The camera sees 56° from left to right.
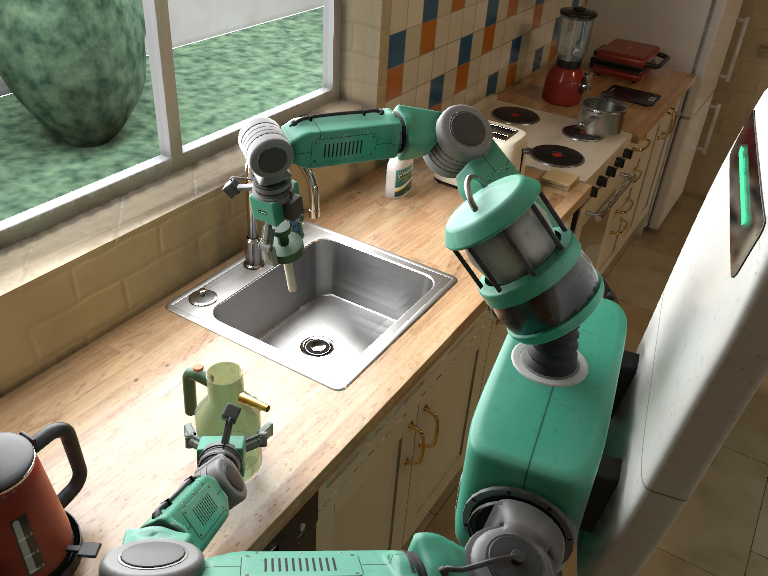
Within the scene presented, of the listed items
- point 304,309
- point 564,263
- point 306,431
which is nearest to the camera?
point 564,263

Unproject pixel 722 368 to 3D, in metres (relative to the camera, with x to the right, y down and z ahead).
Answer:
(0.296, 0.070, 0.638)

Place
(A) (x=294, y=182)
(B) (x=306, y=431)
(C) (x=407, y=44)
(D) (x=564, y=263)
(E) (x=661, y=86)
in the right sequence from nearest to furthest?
(D) (x=564, y=263), (A) (x=294, y=182), (B) (x=306, y=431), (C) (x=407, y=44), (E) (x=661, y=86)

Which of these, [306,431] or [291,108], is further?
[291,108]

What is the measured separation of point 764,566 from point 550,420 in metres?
1.86

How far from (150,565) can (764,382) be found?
2970 mm

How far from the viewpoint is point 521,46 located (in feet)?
10.30

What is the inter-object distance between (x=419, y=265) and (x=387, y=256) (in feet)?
0.30

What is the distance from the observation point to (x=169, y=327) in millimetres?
1637

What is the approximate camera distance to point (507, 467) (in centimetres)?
82.5

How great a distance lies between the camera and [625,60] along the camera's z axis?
330.8cm

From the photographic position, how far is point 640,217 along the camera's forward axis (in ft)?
12.52

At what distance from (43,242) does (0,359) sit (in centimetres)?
25.9

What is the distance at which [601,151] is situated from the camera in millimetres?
2645

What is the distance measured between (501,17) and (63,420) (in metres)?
2.24

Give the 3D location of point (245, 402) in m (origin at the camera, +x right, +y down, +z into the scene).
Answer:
(-0.226, 0.187, 1.188)

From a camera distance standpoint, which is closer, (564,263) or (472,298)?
(564,263)

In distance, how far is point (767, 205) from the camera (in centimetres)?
64.0

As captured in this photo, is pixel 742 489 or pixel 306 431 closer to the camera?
pixel 306 431

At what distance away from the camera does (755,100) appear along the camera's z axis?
13.428 ft

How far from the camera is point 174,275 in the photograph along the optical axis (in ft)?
5.70

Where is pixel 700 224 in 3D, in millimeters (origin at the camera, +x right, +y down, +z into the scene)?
(406, -82, 936)

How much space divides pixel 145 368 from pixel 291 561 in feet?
2.86
